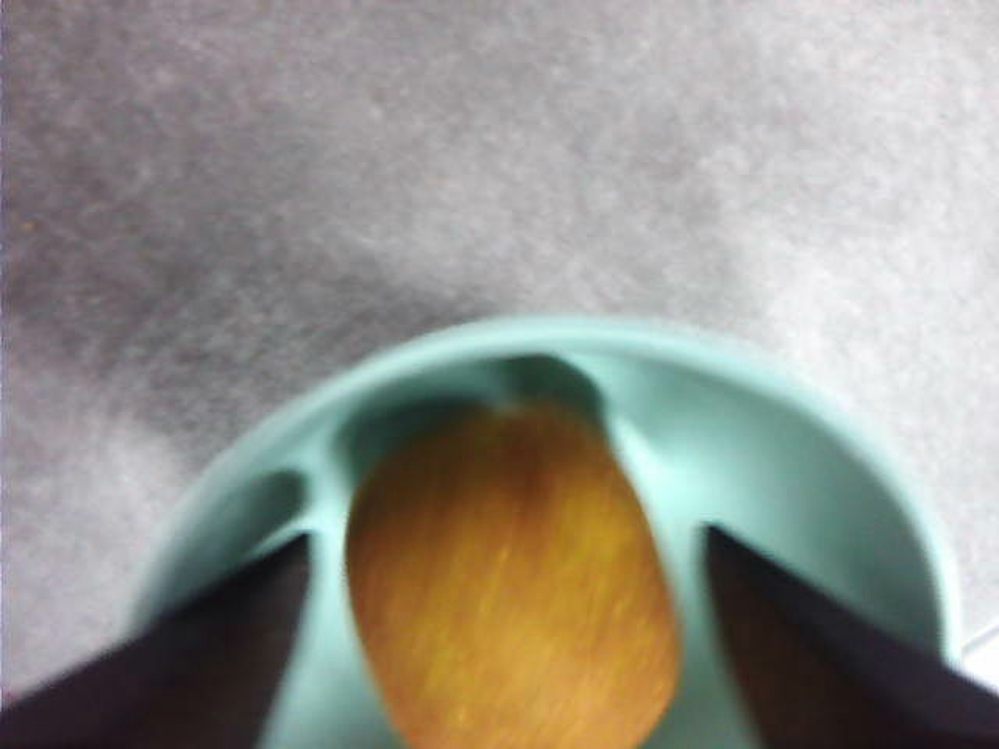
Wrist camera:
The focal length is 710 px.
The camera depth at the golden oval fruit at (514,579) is 4.0 in.
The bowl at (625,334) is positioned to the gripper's right.
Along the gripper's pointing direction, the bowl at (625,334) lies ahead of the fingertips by 1.3 in.
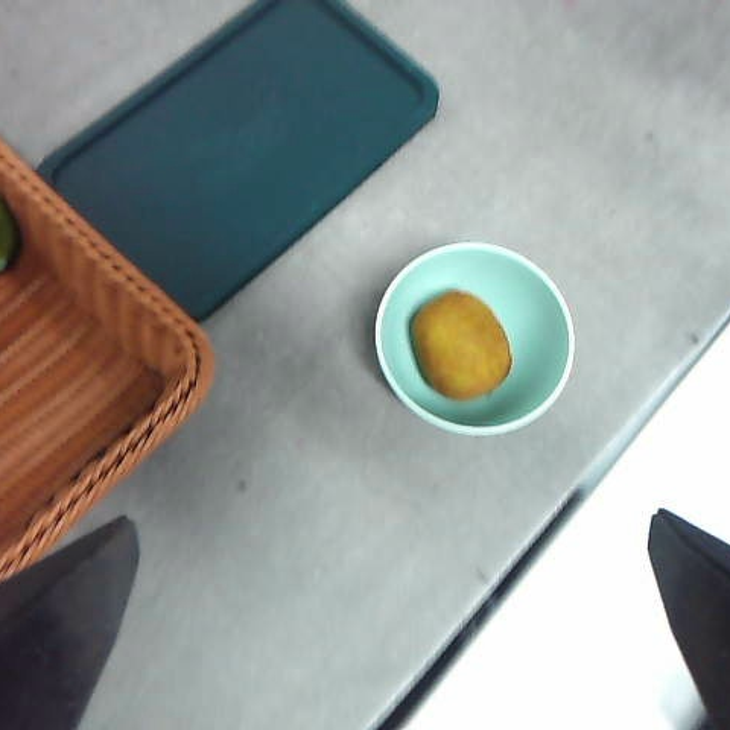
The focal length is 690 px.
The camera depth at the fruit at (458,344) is 16.6 in.
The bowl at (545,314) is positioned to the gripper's right.
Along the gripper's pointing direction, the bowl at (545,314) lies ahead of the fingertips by 12.4 in.
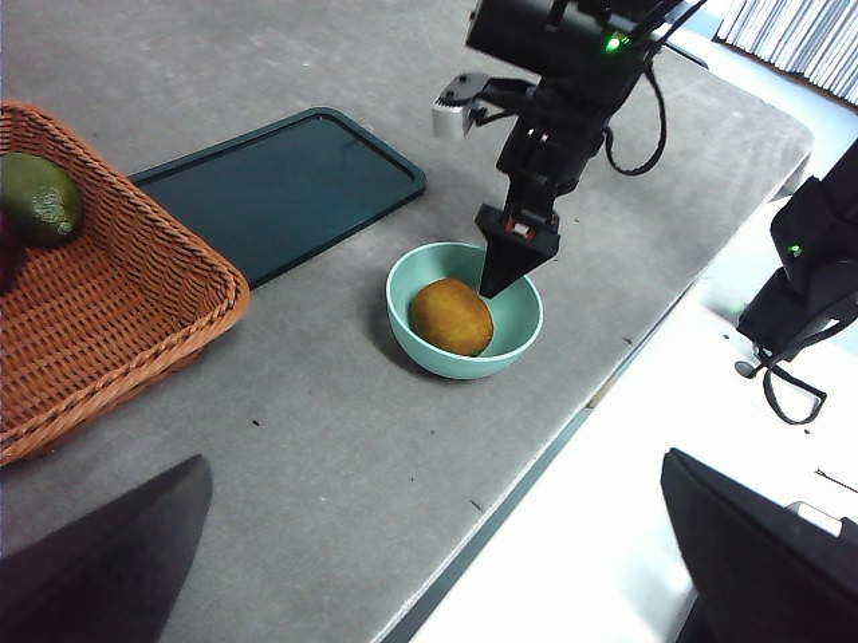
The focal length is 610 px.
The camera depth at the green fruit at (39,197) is 16.8 in.
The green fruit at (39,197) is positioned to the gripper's left.
